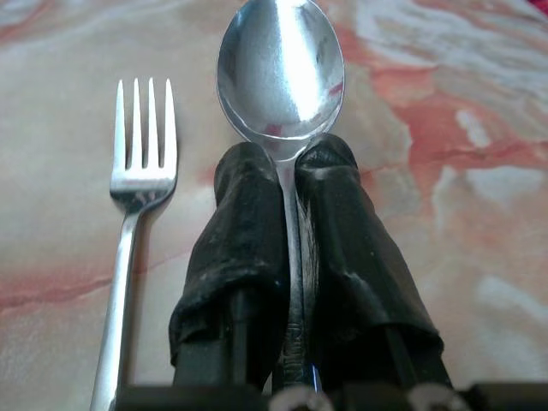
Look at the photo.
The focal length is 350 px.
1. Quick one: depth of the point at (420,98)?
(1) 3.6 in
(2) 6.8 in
2
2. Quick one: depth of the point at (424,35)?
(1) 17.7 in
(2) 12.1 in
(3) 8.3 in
3
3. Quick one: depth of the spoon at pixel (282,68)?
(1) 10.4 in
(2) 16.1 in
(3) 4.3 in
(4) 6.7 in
3
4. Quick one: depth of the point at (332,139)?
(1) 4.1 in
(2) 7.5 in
1
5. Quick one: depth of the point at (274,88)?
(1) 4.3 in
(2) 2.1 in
1
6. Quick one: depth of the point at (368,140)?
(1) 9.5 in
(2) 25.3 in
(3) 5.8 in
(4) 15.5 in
3
